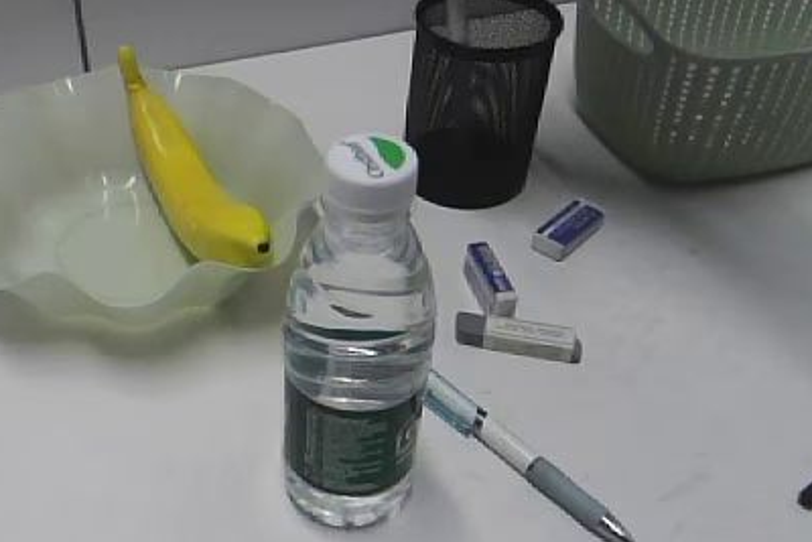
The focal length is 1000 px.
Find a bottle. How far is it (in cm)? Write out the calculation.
Pixel: (358, 315)
Edge pixels: (284, 325), (434, 337)
Apparent size = sqrt((434 - 284)^2 + (337 - 325)^2) = 150 px
Real size: about 5.5 cm
Distance from the camera = focal length * real size / apparent size = 1000 * 5.5 / 150 = 36.7 cm
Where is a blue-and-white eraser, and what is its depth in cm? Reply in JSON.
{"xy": [571, 228], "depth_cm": 56.7}
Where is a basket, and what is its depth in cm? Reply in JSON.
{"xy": [719, 72], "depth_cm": 54.4}
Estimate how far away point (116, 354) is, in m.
0.511
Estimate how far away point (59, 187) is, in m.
0.594
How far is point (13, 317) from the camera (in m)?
0.530
